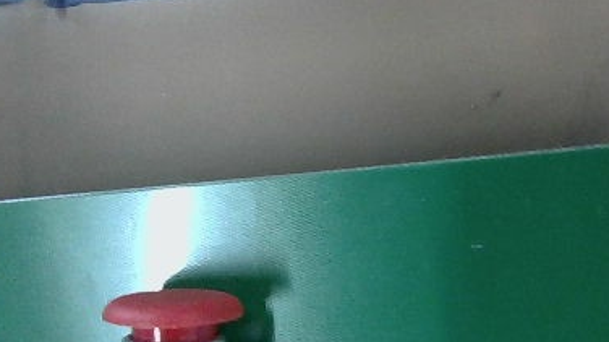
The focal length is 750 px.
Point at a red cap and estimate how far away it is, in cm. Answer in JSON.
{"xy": [175, 316], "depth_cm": 21.4}
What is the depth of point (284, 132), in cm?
30.4
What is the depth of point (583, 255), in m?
0.216
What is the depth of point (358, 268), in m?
0.227
